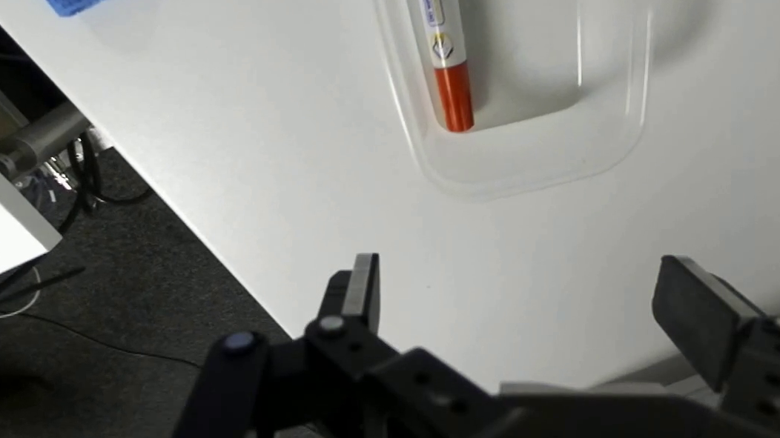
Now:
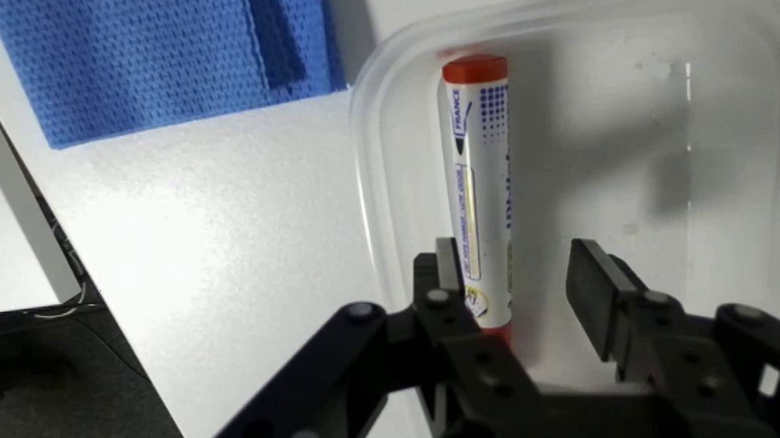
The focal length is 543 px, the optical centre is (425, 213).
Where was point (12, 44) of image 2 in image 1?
out of view
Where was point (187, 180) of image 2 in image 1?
[183, 22]
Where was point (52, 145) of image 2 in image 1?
[61, 11]
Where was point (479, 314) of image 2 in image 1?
[450, 58]
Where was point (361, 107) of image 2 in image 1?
out of view
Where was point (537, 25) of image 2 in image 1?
out of view
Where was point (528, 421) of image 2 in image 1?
on the gripper
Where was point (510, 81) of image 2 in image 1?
out of view
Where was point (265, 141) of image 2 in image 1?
out of view
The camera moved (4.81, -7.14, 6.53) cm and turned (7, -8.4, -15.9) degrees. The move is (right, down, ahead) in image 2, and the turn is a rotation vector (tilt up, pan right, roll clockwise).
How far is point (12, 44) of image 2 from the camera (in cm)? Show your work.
Match in image 1: out of view, so can't triangulate
Depth by eye ≈ 20.5 cm
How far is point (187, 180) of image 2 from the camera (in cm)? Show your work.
Match in image 1: (183, 22)
Lens distortion: small
Without the rotation = (183, 22) rotated by (-7, 8.4, 15.9) degrees = (326, 57)
Shift in x = 326 - 187 = 139 px
Pixels from centre = 326 - 425 = -99 px
Depth = (focal length × move right - pixels from centre × move ahead) / shift = (543 × 4.81 - (-99) × 6.53) / 139 = (2611.83 - (-646.47)) / 139 = 3258.3 / 139 = 23.4 cm
